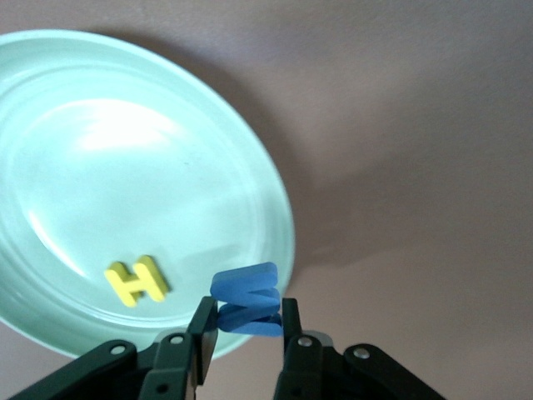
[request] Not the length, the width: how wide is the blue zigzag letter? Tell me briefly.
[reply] Maybe 2.8 centimetres.
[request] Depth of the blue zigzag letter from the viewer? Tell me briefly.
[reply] The depth is 14.6 centimetres.
